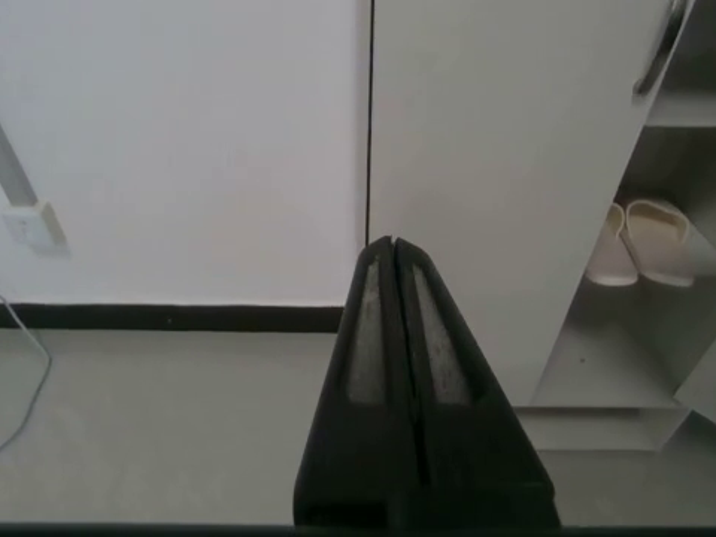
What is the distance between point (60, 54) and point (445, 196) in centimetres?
65.9

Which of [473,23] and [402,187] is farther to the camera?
[402,187]

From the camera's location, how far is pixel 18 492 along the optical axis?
0.880 meters

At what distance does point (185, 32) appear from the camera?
0.743m

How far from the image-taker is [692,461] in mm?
945

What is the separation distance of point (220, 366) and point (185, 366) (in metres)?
0.077

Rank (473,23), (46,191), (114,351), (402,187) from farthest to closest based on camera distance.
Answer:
(114,351) > (46,191) > (402,187) > (473,23)

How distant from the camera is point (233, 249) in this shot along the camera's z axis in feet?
3.322

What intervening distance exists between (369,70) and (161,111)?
0.518m

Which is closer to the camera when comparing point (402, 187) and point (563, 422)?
point (402, 187)

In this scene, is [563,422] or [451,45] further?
[563,422]

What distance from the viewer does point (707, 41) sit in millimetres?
756

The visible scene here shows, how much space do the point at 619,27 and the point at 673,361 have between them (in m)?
0.664

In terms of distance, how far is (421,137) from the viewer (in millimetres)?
507

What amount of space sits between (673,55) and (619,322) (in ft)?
1.611

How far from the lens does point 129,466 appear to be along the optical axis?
919 millimetres

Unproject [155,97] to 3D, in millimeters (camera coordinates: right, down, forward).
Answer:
(-337, -284, 808)

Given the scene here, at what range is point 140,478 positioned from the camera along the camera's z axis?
0.903m

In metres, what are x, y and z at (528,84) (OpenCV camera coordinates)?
(0.165, -0.178, 0.473)

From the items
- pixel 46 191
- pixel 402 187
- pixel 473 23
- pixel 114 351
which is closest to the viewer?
pixel 473 23

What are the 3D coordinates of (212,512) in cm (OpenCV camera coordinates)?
(-26.0, 43.6, 85.6)

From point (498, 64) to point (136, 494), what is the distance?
36.01 inches

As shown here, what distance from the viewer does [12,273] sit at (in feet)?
3.478
